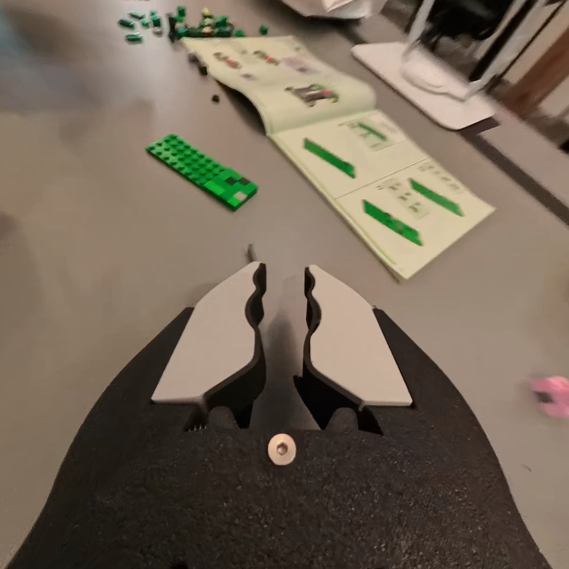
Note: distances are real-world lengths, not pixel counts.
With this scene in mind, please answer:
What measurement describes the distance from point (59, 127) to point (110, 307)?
0.173 meters

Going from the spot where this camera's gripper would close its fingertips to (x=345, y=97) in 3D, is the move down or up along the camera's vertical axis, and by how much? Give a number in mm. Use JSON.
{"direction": "up", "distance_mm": 219}

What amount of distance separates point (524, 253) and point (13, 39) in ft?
1.835

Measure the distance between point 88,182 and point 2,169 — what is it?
54 mm

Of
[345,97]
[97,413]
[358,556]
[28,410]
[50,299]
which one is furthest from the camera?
[345,97]

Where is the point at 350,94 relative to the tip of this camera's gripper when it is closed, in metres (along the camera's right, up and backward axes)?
(0.082, 0.227, -0.153)

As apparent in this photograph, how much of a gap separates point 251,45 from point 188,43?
0.088 metres

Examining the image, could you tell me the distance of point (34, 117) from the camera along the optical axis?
196 millimetres

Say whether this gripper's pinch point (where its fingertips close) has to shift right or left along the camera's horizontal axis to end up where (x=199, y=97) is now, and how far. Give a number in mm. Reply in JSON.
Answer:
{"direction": "left", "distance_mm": 91}

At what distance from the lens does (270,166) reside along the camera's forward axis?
23.2cm

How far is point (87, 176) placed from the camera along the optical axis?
0.182 metres

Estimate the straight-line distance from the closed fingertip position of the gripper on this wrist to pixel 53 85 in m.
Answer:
0.280

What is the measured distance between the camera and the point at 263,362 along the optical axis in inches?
3.33

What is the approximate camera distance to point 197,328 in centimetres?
8.4

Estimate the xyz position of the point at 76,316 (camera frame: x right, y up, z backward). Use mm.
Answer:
(-122, -19, -139)

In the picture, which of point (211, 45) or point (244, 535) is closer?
point (244, 535)

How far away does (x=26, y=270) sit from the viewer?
5.68 inches

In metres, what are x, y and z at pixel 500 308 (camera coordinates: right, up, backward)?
(0.192, -0.021, -0.212)

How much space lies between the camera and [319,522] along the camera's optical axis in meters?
0.040

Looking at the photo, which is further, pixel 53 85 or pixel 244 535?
pixel 53 85

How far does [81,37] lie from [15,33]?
2.15 inches

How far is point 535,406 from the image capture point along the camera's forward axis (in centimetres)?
17.6

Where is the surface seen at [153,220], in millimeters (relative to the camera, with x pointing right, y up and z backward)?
(-98, 48, -178)

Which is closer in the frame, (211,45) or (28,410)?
(28,410)

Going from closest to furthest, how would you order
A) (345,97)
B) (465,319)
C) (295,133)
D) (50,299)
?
(50,299) < (465,319) < (295,133) < (345,97)

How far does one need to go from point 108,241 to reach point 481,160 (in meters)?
0.443

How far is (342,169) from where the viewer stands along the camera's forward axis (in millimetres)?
249
